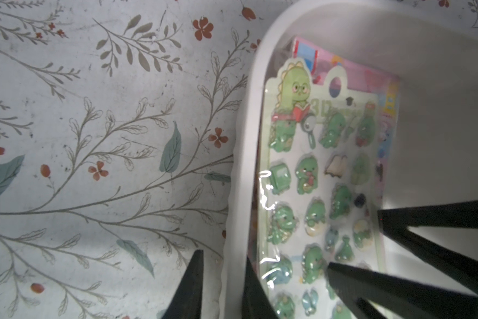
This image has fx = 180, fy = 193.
**Question:** To get the tool pointing straight at the green dinosaur sticker sheet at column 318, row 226, which way do I go and by how much in cm? Answer in a sentence.
**Answer:** Jog 5.8 centimeters right and 0.7 centimeters up.

**Question:** How far forward must the end effector still travel before its fingertips draw level with the green dinosaur sticker sheet in cm? Tell me briefly.
**Answer:** Looks like 1.4 centimeters.

